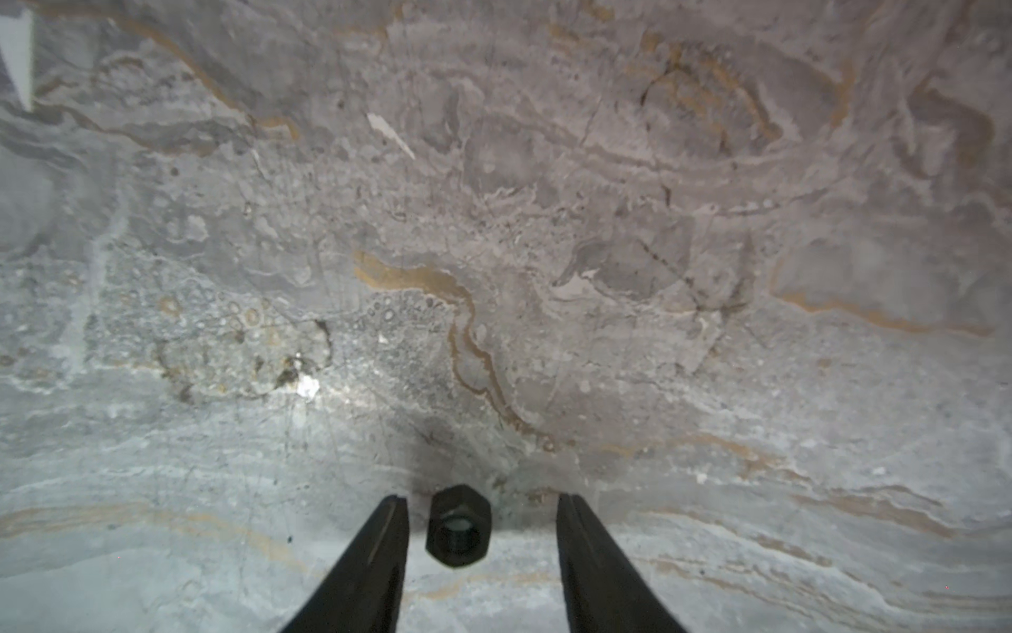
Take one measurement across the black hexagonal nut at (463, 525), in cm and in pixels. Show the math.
Real size ~ 1.7 cm
Edges: (429, 522), (491, 529)
Size in pixels = sqrt((491 - 429)**2 + (529 - 522)**2) = 62 px
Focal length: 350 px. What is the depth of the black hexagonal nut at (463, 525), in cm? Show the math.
Depth = focal length * real size / size in pixels = 350 * 1.7 / 62 = 9.6 cm
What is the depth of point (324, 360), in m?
0.10
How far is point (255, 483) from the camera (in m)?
0.10
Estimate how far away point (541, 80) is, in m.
0.08
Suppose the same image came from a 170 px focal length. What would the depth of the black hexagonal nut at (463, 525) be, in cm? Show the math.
Depth = focal length * real size / size in pixels = 170 * 1.7 / 62 = 4.7 cm
